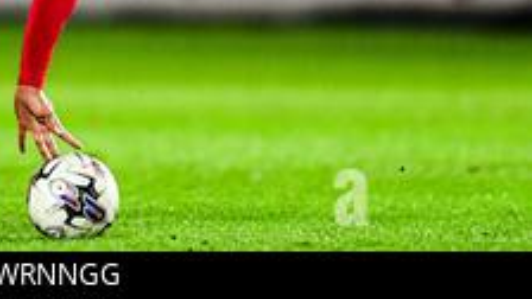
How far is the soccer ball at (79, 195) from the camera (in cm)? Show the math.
Edge pixels: (27, 195), (120, 195)
Physical span ≈ 30.5 cm
Apparent span = 120 - 27 = 93 px
Focal length ≈ 4620 px
Distance = focal length · physical span / apparent span = 4620 · 30.5 / 93 = 1515.2 cm
